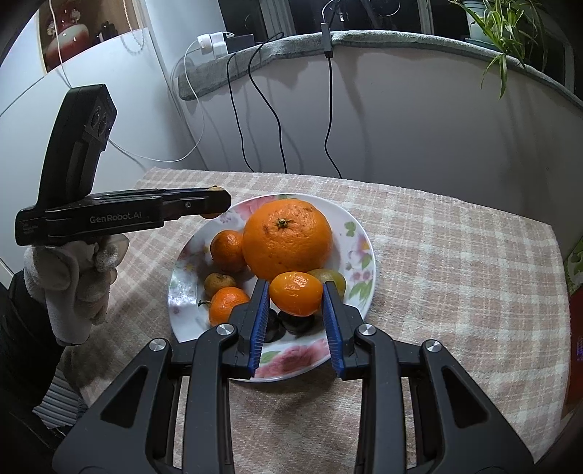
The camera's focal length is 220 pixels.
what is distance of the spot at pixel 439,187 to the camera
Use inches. 15.3 in
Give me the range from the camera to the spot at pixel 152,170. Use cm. 46.7 cm
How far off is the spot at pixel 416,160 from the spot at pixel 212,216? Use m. 0.387 m
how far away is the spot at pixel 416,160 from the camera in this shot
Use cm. 37.7 cm
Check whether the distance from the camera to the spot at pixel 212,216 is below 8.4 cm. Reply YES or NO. NO
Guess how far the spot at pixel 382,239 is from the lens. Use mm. 208 mm
